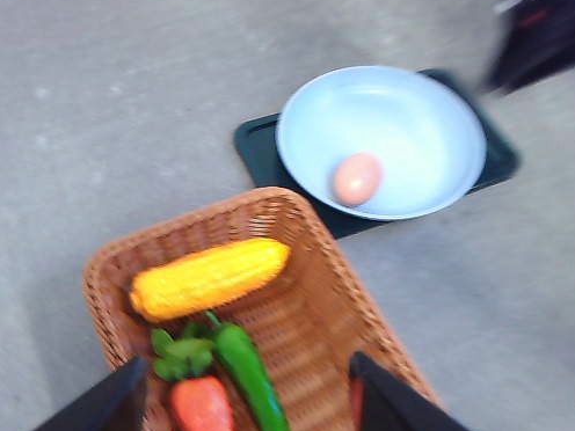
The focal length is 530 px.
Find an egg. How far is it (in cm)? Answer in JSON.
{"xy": [357, 179], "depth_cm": 51.0}
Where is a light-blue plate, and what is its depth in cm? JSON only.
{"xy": [385, 111], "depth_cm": 59.0}
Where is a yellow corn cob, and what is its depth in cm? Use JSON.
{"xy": [205, 279], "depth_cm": 42.1}
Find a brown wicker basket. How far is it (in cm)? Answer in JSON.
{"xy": [315, 314], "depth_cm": 44.9}
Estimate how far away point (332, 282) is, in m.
0.430
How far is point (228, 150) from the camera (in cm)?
56.8
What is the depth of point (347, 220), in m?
0.517
